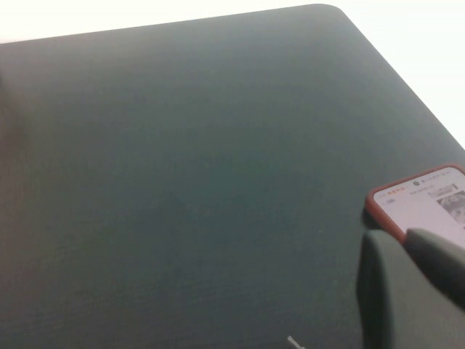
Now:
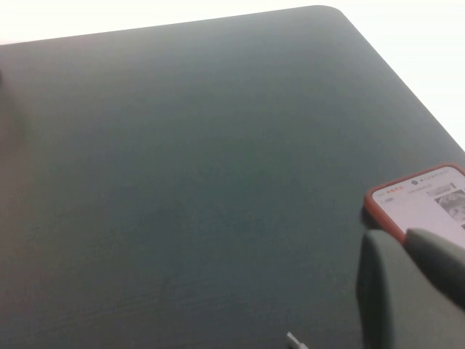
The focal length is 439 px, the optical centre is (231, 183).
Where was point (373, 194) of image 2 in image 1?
[375, 195]
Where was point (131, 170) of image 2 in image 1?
[131, 170]
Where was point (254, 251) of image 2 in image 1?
[254, 252]
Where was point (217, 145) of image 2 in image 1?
[217, 145]
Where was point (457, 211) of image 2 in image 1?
[459, 212]
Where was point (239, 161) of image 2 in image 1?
[239, 160]
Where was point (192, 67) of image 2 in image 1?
[192, 66]
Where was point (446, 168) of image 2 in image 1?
[448, 168]
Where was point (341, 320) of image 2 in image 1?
[341, 322]
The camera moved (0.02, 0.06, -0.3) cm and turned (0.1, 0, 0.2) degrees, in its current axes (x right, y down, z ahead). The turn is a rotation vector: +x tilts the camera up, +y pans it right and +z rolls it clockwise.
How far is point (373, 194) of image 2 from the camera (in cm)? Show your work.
In image 1: (375, 195)
Lens distortion: small
Without the rotation = (375, 195) rotated by (-0.1, 0, -0.2) degrees = (375, 195)
Disparity in x = 375 - 373 = 2 px, too small to triangulate
Estimated depth ≈ 34.5 cm
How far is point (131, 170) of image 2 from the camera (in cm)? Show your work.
In image 1: (131, 170)
Lens distortion: small
Without the rotation = (131, 170) rotated by (-0.1, 0, -0.2) degrees = (131, 171)
Disparity in y = 171 - 170 = 1 px, too small to triangulate
Estimated depth ≈ 38.1 cm
